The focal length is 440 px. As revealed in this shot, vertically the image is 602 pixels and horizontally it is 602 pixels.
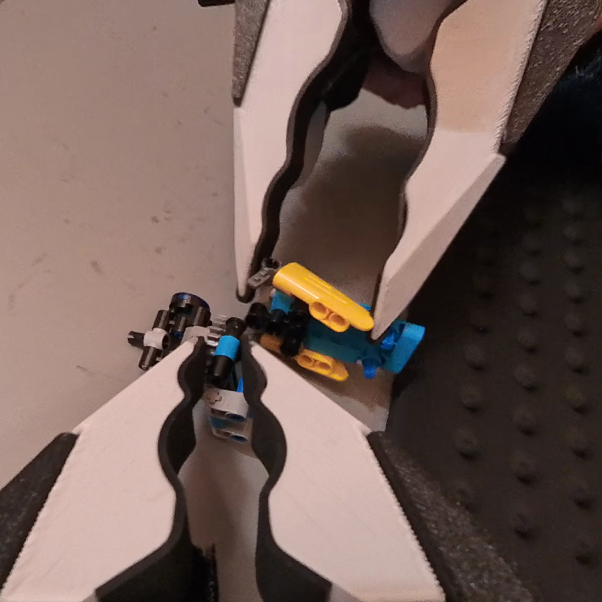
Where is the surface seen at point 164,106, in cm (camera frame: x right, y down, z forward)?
(-7.6, -9.9, 24.9)

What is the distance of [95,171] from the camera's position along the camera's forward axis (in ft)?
0.681

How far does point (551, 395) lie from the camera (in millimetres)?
206

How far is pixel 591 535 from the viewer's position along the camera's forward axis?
17.0cm

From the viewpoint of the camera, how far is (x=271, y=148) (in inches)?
6.30

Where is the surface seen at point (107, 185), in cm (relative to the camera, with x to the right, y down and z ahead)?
(-9.1, -5.1, 20.5)

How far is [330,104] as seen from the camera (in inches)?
7.98

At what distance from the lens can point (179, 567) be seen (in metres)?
0.062

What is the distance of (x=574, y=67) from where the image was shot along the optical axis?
271 millimetres

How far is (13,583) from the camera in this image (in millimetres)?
52

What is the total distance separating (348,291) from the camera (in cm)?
23.0

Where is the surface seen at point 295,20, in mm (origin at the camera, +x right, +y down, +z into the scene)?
(-5, -83, 157)
